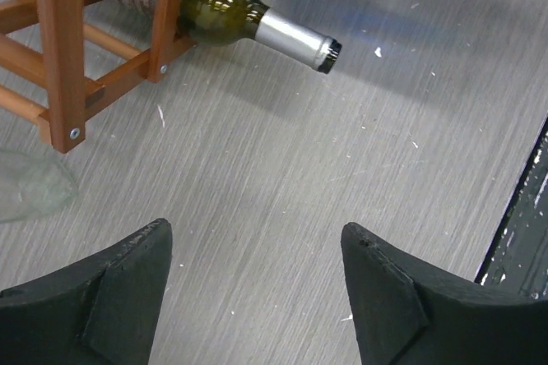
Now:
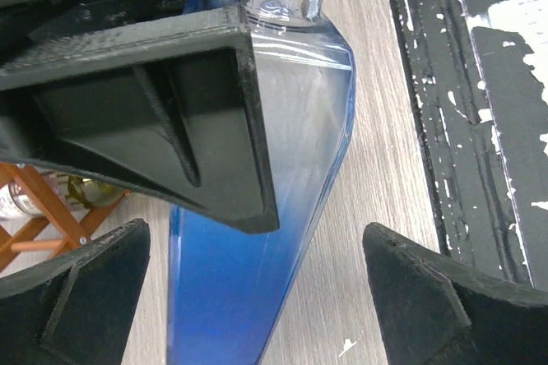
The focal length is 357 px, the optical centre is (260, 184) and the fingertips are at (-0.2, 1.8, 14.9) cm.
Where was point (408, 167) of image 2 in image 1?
[494, 204]
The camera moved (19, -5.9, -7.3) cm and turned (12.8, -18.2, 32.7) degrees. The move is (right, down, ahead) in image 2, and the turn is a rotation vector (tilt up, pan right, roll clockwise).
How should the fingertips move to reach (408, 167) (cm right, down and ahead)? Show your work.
Same point in image 1: (494, 204)
Lens distortion: small
With the camera's turn undone = (494, 204) rotated by (-12.8, 18.2, -32.7) degrees = (685, 89)
Shift in x = 685 - 408 = 277 px
Pixels from centre = 685 - 260 = 425 px
Depth = (focal length * move right - pixels from centre * move ahead) / shift = (357 * 19 - 425 * (-7.3)) / 277 = (6783 - (-3102.5)) / 277 = 9885.5 / 277 = 35.7 cm
Right of the camera = (x - centre x) * depth / focal length = (408 - 260) * 35.7 / 357 = 14.8 cm
Down from the camera = (y - centre y) * depth / focal length = (167 - 184) * 35.7 / 357 = -1.7 cm
From the fingertips = (right, down, depth) - fingertips = (14.8, -1.7, 35.7) - (-0.2, 1.8, 14.9) = (15.0, -3.5, 20.8) cm
Is that point where the fingertips would close? no
